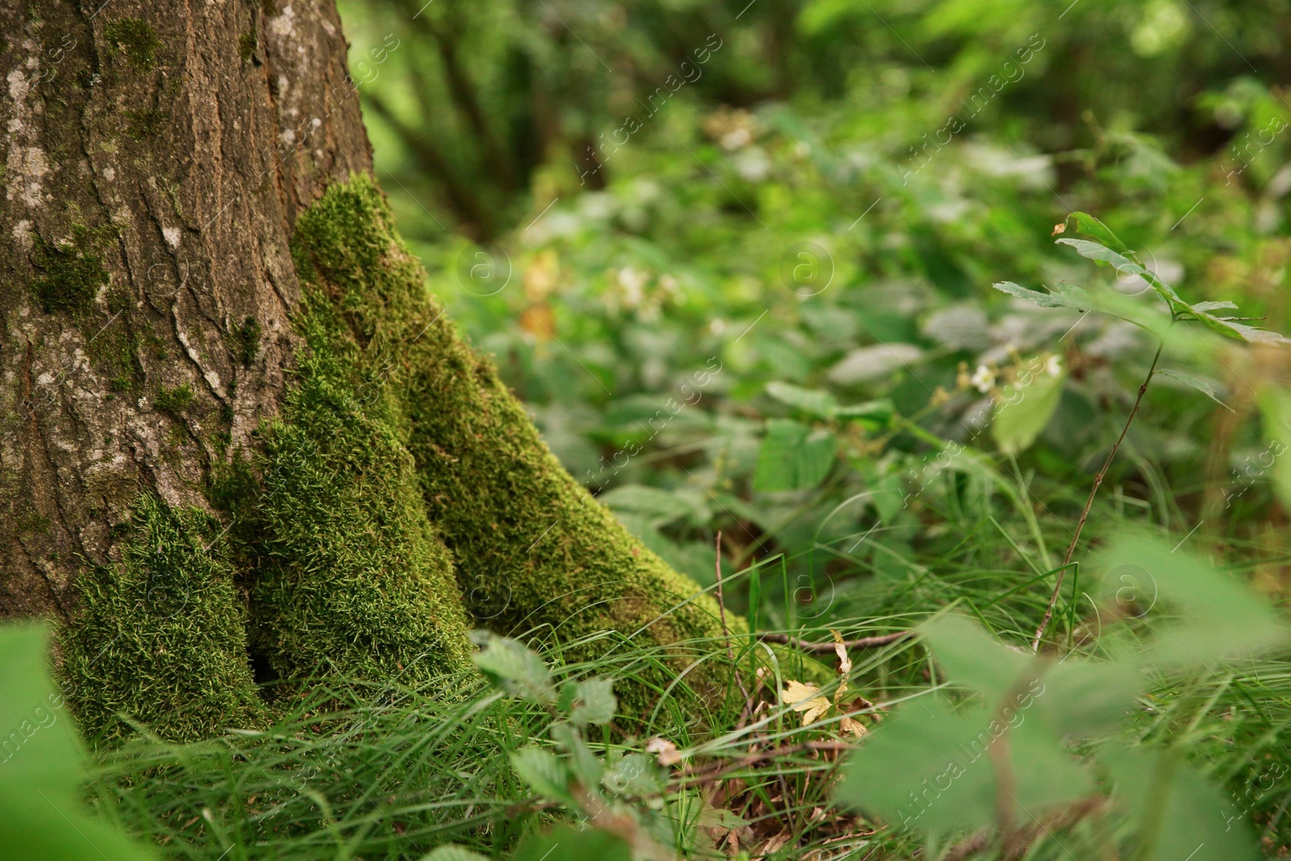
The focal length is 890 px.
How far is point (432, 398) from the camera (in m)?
0.632
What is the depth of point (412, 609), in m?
0.575
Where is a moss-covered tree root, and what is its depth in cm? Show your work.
Position in the image: (365, 520)
Edge pixels: (61, 639), (552, 458)
Size in the image = √((552 − 61)² + (639 − 458)²) = 523 px
True size ≈ 34.4 cm
Depth = focal length × true size ÷ size in the image = 890 × 34.4 ÷ 523 = 58.5 cm
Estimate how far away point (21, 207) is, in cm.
49.0
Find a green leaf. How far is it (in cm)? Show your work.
Position in the image: (958, 767)
Edge pixels: (845, 772), (1080, 767)
Size in the image = √((1080 − 845)² + (772 − 767)²) = 235 px
True size ≈ 9.4 cm
Depth = focal length × true size ÷ size in the image = 890 × 9.4 ÷ 235 = 35.6 cm
